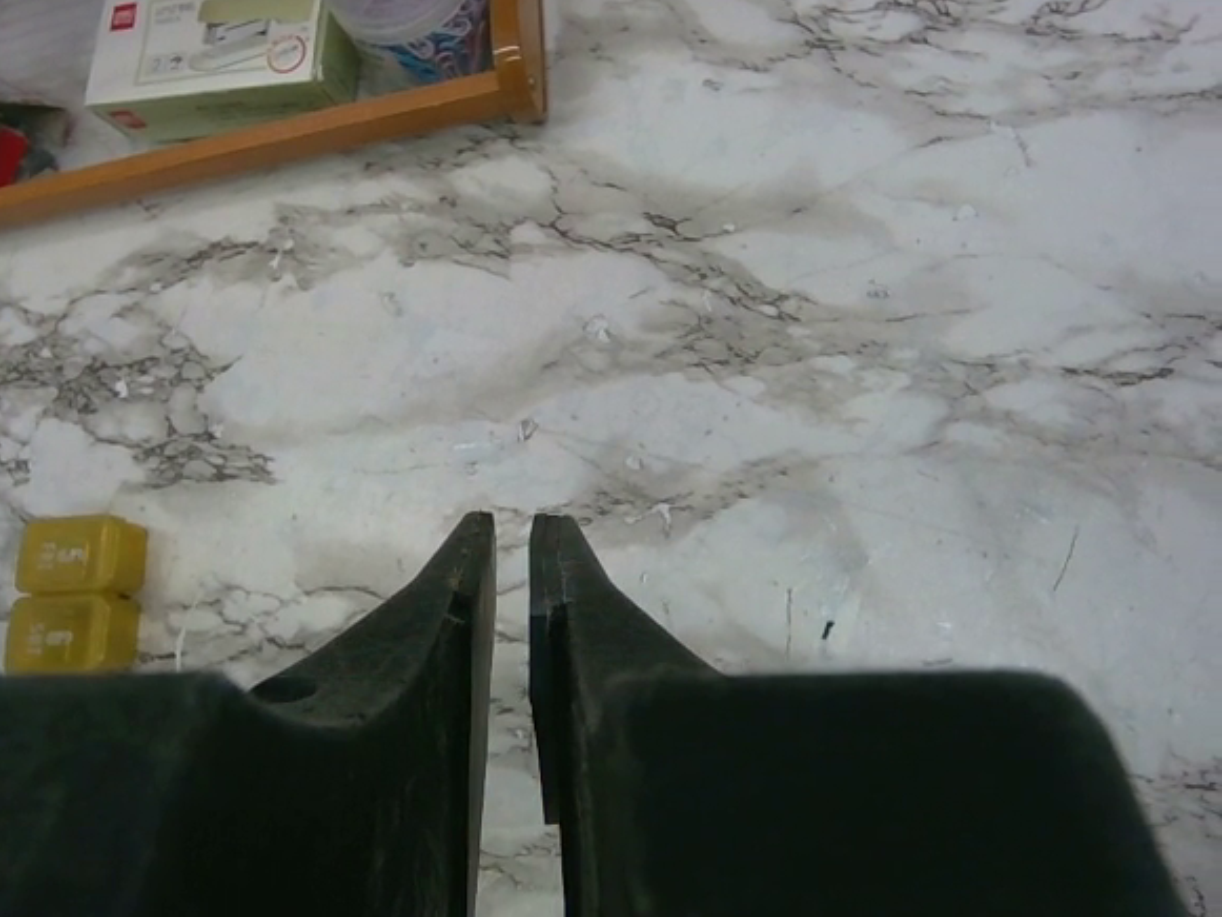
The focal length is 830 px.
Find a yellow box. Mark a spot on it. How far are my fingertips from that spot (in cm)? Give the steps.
Where the fingertips would meet: at (515, 528), depth ≈ 14.9 cm
Yellow box: at (93, 554), depth ≈ 30.5 cm
Ahead = object depth - fingertip depth = 30.5 - 14.9 = 15.6 cm
Right of the fingertips ≈ -16.4 cm
Down from the fingertips ≈ 2.9 cm
Distance = √(ahead² + right² + down²) = √(15.6² + (-16.4)² + 2.9²) = 22.8 cm
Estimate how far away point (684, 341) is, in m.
0.29
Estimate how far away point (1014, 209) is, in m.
0.28
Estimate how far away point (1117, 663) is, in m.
0.24
